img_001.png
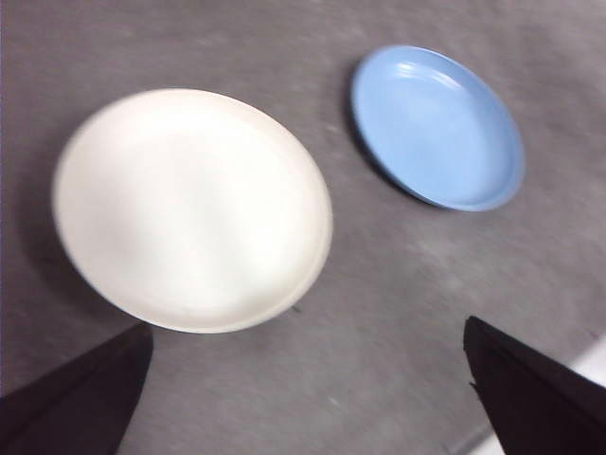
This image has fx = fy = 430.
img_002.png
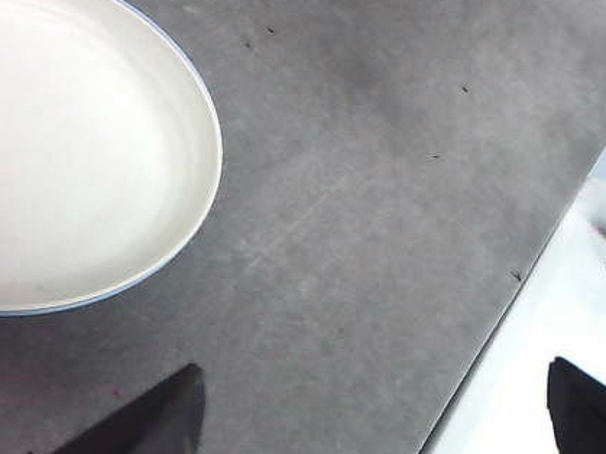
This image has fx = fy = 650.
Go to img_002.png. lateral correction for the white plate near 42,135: left
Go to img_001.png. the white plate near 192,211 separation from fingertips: 0.243 m
